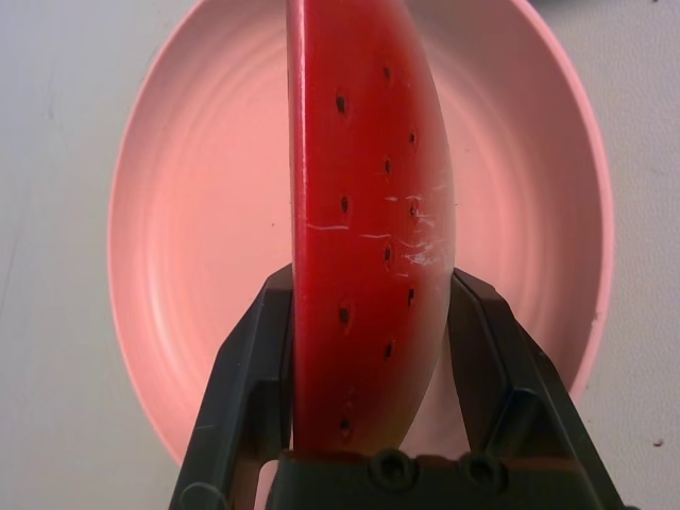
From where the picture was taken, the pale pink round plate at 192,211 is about 7.7 in away.
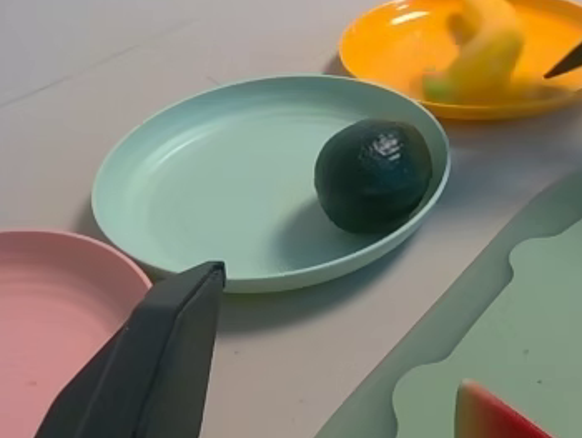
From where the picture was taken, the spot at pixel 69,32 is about 24.9 in away.
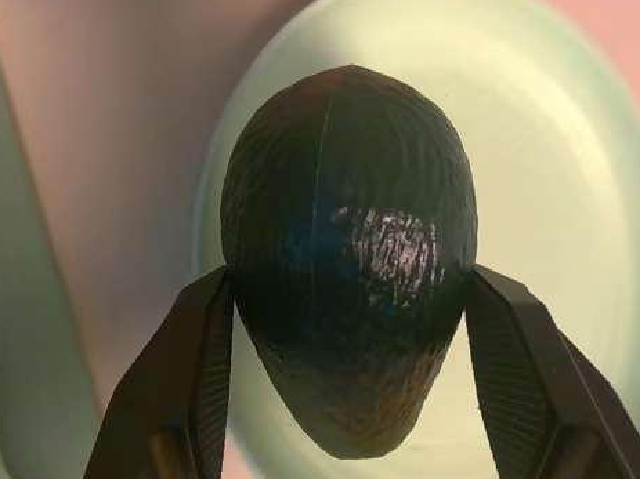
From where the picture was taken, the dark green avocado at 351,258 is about 3.8 in away.
